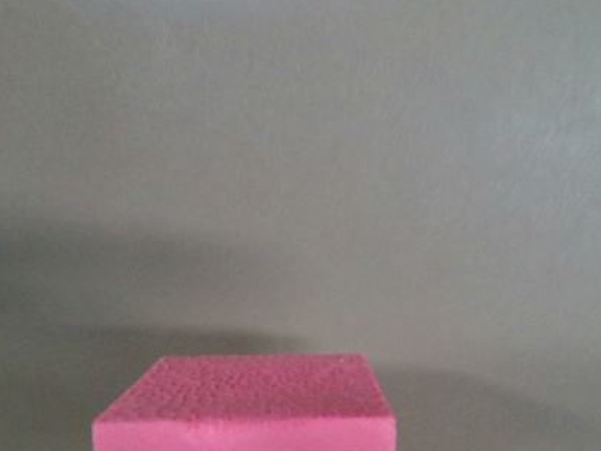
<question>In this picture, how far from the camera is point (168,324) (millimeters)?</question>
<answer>Point (168,324) sits about 231 millimeters away.</answer>
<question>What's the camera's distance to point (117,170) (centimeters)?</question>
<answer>It's roughly 23.1 centimeters from the lens.</answer>
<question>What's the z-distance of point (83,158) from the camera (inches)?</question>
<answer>9.2 inches, roughly.</answer>
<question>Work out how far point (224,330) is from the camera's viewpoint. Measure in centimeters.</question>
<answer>22.9 centimeters or so.</answer>
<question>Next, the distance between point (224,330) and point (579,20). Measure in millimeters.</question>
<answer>174 millimeters or so.</answer>
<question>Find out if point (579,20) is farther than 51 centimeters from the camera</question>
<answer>no</answer>
